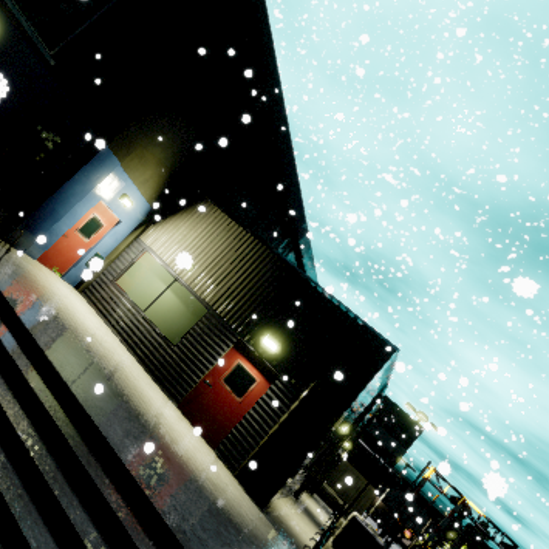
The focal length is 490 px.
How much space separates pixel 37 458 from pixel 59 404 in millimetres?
1205

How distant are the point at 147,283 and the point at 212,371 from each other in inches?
136

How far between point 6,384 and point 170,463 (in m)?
3.29

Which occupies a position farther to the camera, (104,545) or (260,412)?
(260,412)

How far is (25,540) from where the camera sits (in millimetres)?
5297

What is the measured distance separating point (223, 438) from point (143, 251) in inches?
239

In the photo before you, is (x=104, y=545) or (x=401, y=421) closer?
(x=104, y=545)

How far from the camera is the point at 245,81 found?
15.1m

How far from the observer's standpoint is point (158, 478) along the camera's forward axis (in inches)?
304

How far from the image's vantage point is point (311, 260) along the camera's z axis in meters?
29.4

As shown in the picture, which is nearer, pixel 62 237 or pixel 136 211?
pixel 62 237

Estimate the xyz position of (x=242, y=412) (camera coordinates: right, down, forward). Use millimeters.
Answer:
(-944, 3511, 13705)

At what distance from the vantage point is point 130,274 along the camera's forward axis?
15.5 m

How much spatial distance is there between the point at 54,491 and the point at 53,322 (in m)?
4.29

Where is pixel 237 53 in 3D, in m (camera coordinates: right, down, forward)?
(-1.07, -6.46, 13.67)

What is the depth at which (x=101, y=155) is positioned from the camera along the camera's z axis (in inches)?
479

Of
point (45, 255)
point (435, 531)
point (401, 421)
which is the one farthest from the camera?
point (401, 421)

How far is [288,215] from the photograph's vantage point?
77.8 ft

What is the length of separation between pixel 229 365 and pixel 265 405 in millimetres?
1420

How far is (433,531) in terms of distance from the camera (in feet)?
117

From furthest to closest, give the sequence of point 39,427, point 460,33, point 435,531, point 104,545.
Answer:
point 435,531, point 460,33, point 39,427, point 104,545

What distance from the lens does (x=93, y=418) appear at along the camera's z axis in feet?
23.7

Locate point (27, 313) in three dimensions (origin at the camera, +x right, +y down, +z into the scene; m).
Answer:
(-4.37, 0.69, 8.43)
